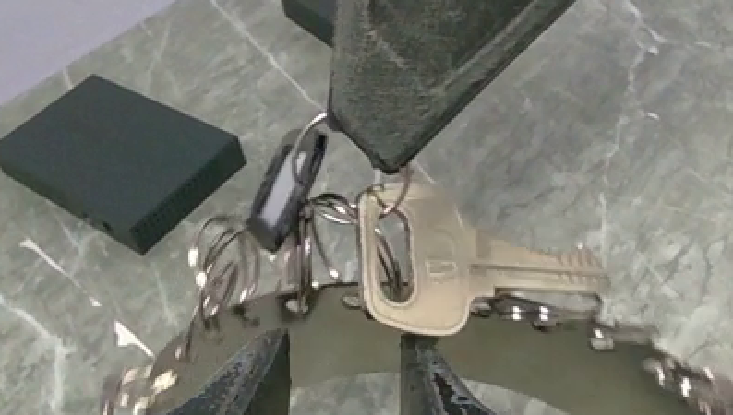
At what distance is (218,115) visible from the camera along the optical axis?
0.603 meters

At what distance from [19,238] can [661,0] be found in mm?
508

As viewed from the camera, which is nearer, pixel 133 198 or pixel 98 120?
pixel 133 198

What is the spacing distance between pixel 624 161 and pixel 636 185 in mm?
23

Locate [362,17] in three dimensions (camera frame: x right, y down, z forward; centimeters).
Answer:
(0.0, -2.6, 11.3)

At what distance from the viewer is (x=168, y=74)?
65.0cm

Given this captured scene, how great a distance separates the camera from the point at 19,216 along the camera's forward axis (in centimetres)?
55.3

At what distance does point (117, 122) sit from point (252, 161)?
0.333ft

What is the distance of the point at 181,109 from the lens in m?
0.615

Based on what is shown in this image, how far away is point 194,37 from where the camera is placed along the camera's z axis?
0.684m

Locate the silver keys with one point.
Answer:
[464,262]

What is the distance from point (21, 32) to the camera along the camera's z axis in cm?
65.0

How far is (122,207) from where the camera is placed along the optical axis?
0.508 meters

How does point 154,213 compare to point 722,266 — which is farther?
point 154,213

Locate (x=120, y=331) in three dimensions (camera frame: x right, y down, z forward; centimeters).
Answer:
(-14.5, 7.3, 46.8)

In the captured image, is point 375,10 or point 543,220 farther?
point 543,220

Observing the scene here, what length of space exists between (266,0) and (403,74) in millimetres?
624

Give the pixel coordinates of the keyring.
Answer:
(685, 391)

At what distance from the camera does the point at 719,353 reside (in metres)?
0.401
